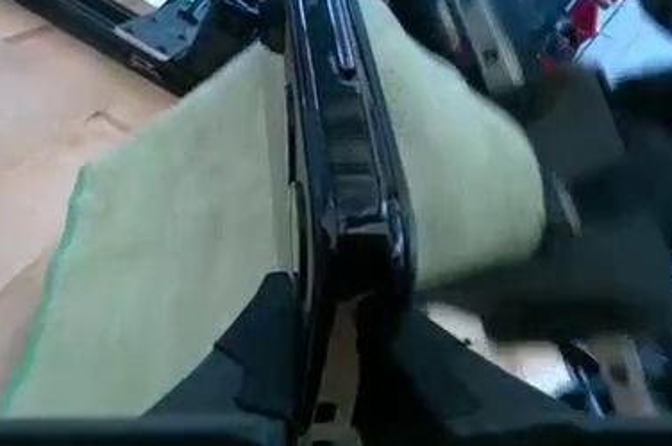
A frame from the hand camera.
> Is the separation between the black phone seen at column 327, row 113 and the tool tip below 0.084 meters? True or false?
true
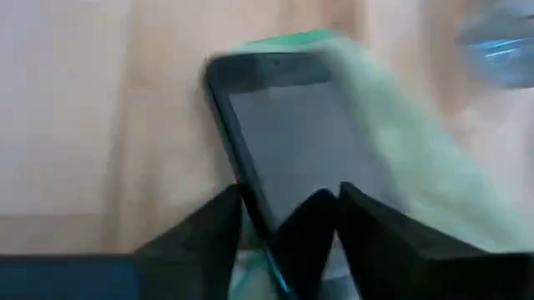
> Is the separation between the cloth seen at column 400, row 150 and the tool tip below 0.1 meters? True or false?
true
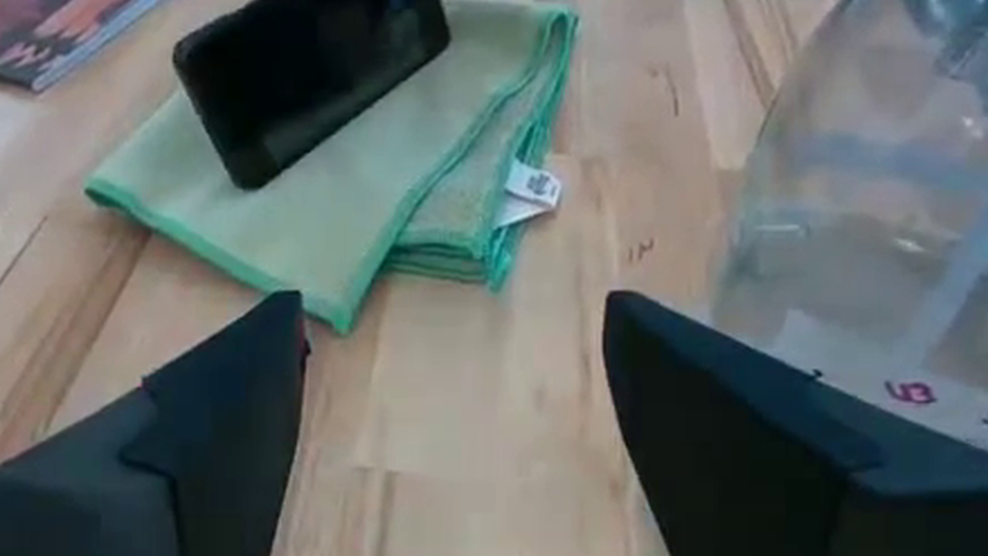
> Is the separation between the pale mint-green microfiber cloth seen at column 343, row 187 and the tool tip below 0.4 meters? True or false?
true
